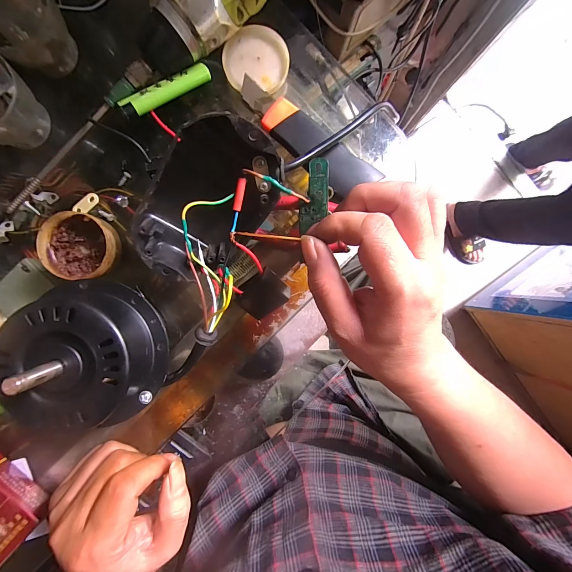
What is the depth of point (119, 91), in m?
0.23
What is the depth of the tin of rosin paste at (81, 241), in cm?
24.9
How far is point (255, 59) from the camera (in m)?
0.26
